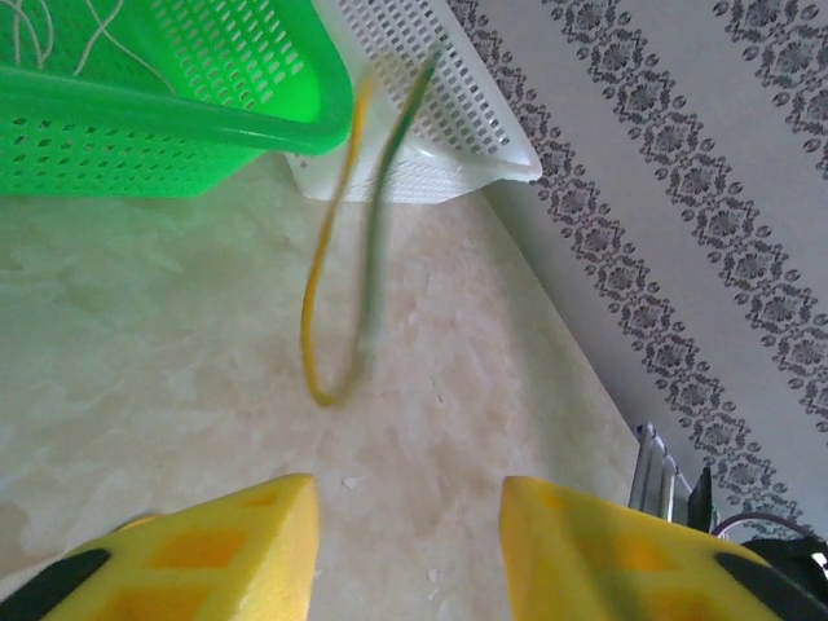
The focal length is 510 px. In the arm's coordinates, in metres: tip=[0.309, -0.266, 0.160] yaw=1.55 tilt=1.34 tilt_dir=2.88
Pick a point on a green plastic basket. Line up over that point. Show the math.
Green plastic basket: at (155, 130)
Where the gripper would land: below the picture
Offset right in the picture: about -0.069 m
Offset up in the picture: about 0.115 m
Picture right, in the arm's axes = (cos(yaw), sin(yaw)) = (cos(1.55), sin(1.55)) = (0.021, 1.000)
Picture up, in the arm's axes = (-sin(yaw), cos(yaw)) = (-1.000, 0.021)
Move = offset right * picture right + offset up * picture up = -0.069 * (0.021, 1.000) + 0.115 * (-1.000, 0.021) = (-0.116, -0.067) m
Goal = tip + move = (0.309, -0.266) + (-0.116, -0.067) = (0.193, -0.333) m
Distance to move = sqrt((-0.116)^2 + (-0.067)^2) = 0.134 m
Lined up to begin with (within 0.02 m)? 0.134 >= 0.02, so no
